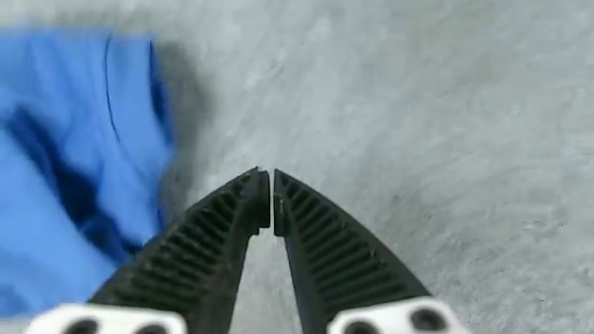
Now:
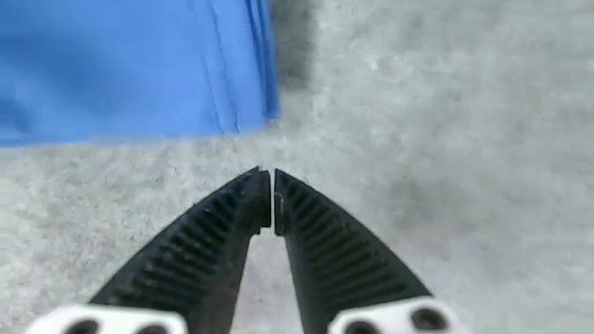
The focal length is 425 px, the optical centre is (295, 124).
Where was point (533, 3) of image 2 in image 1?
[393, 166]
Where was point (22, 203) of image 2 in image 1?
out of view
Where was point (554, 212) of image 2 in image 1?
hidden
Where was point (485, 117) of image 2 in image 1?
hidden
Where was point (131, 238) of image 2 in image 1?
out of view
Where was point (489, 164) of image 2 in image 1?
hidden
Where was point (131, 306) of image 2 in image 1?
on the gripper
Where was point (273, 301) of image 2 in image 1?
out of view
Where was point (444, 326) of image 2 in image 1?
on the gripper
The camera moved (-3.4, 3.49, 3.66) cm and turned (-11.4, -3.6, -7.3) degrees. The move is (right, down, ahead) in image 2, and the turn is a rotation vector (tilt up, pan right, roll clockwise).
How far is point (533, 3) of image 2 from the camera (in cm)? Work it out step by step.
In image 1: (393, 166)
Lens distortion: small
Without the rotation = (393, 166) rotated by (11.4, 3.6, 7.3) degrees = (420, 95)
Disparity in x = 420 − 533 = -113 px
Pixels from centre = 420 − 295 = 125 px
Depth = (focal length × move right − pixels from centre × move ahead) ÷ disparity = (425 × (-3.4) − 125 × 3.66) ÷ (-113) = (-1445 − 457.5) ÷ (-113) = -1902.5 ÷ (-113) = 16.8 cm
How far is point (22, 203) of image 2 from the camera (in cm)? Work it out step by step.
In image 1: out of view, so can't triangulate
Estimated depth ≈ 21.2 cm
